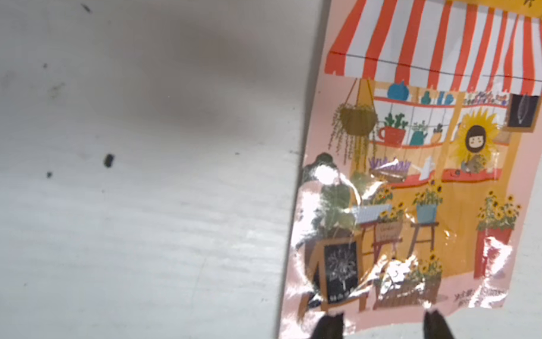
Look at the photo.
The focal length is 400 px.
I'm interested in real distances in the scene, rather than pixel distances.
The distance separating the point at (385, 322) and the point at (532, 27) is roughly 13.1 centimetres.
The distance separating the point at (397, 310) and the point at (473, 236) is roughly 4.5 centimetres.
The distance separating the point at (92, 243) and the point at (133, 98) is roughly 4.2 centimetres.
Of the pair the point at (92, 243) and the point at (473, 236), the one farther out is the point at (473, 236).
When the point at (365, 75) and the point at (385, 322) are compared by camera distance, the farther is the point at (385, 322).
